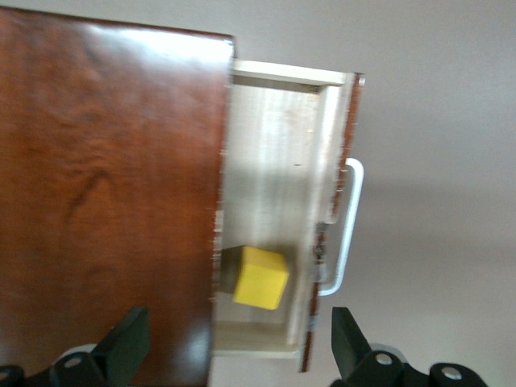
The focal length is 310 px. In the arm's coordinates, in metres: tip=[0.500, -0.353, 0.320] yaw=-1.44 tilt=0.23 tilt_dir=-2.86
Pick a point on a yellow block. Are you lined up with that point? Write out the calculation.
Yellow block: pixel (264, 273)
Spot straight below the gripper: (244, 194)
Error right in the picture ≈ 0.019 m
Error up in the picture ≈ -0.072 m
Picture right, in the arm's axes = (cos(yaw), sin(yaw)) = (cos(-1.44), sin(-1.44)) = (0.130, -0.991)
Picture up, in the arm's axes = (-sin(yaw), cos(yaw)) = (0.991, 0.130)
Move = error right × picture right + error up × picture up = 0.019 × (0.130, -0.991) + (-0.072) × (0.991, 0.130) = (-0.069, -0.028) m
Goal = tip + move = (0.500, -0.353) + (-0.069, -0.028) = (0.431, -0.381) m
Length of the move = √((-0.069)² + (-0.028)²) = 0.074 m
Lined up (within 0.02 m)? 0.074 ≥ 0.02, so no
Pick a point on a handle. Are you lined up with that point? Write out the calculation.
Handle: pixel (337, 281)
Spot straight below the gripper: (244, 194)
Error right in the picture ≈ 0.153 m
Error up in the picture ≈ -0.201 m
Picture right, in the arm's axes = (cos(yaw), sin(yaw)) = (cos(-1.44), sin(-1.44)) = (0.130, -0.991)
Picture up, in the arm's axes = (-sin(yaw), cos(yaw)) = (0.991, 0.130)
Move = error right × picture right + error up × picture up = 0.153 × (0.130, -0.991) + (-0.201) × (0.991, 0.130) = (-0.179, -0.178) m
Goal = tip + move = (0.500, -0.353) + (-0.179, -0.178) = (0.321, -0.531) m
Length of the move = √((-0.179)² + (-0.178)²) = 0.252 m
Lined up (within 0.02 m)? 0.252 ≥ 0.02, so no
